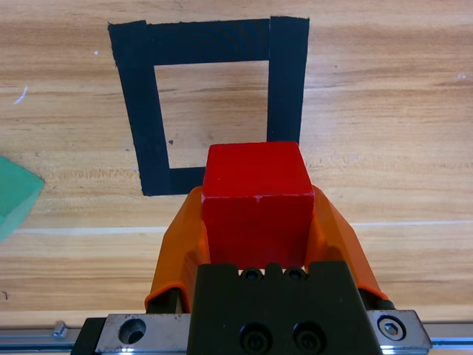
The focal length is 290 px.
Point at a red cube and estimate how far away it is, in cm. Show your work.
Location: (256, 192)
Edge pixels: (201, 206), (312, 204)
Span in pixels = √((312 − 201)² + (206 − 204)²) = 111 px
Physical span ≈ 4.0 cm
Depth = focal length × physical span / span in pixels = 290 × 4.0 / 111 = 10.5 cm
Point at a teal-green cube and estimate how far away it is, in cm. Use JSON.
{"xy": [20, 186], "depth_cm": 17.7}
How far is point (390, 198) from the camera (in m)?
0.20
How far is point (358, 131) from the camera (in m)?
0.17
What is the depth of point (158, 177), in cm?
19.0
